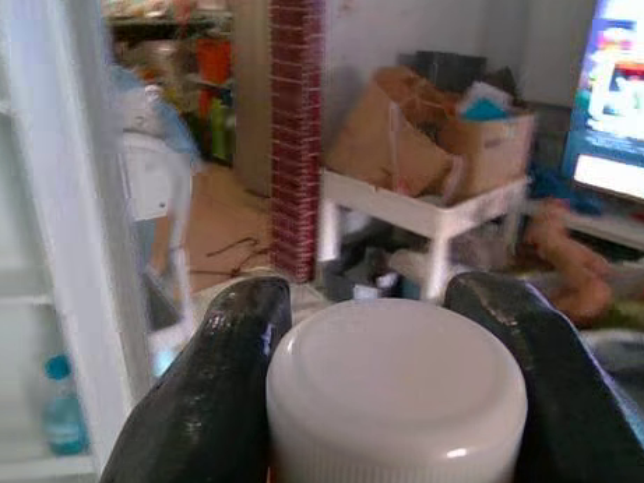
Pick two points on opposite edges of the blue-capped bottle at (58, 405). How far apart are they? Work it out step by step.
True size ≈ 11.9 cm
Endpoints: (47, 361), (71, 454)
Apparent size = √((71 − 47)² + (454 − 361)²) = 96 px
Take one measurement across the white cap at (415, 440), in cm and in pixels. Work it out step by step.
True size ≈ 2.7 cm
Endpoints: (273, 440), (518, 440)
Apparent size = 518 − 273 = 245 px
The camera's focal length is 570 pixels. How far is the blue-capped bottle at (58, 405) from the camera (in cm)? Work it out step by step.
Depth = focal length × true size / apparent size = 570 × 11.9 / 96 = 70.7 cm
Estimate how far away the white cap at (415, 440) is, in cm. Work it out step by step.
Depth = focal length × true size / apparent size = 570 × 2.7 / 245 = 6.3 cm
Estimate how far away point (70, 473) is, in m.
0.683
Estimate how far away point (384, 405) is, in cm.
6.1
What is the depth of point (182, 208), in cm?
94.7
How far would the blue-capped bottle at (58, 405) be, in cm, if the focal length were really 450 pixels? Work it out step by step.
Depth = focal length × true size / apparent size = 450 × 11.9 / 96 = 55.8 cm
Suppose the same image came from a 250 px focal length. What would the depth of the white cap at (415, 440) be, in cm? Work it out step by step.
Depth = focal length × true size / apparent size = 250 × 2.7 / 245 = 2.8 cm
